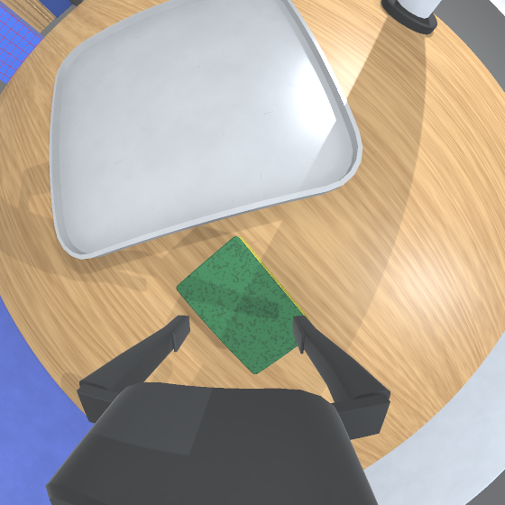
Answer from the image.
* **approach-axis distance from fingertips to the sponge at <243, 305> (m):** 0.02
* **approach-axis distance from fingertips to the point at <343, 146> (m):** 0.05
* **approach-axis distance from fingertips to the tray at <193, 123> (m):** 0.06
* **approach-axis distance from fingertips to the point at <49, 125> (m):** 0.07
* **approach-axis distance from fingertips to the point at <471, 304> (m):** 0.05
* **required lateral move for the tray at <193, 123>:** left
